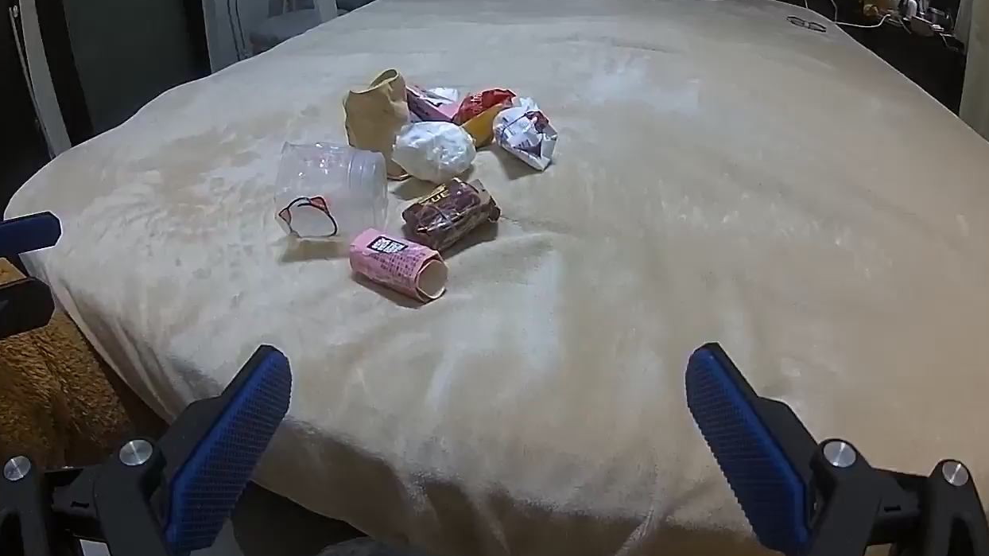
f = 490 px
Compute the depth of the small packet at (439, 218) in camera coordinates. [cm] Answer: 32.0
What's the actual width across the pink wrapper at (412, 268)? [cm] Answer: 3.1
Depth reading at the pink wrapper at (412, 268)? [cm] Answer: 29.0
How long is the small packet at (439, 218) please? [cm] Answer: 6.2
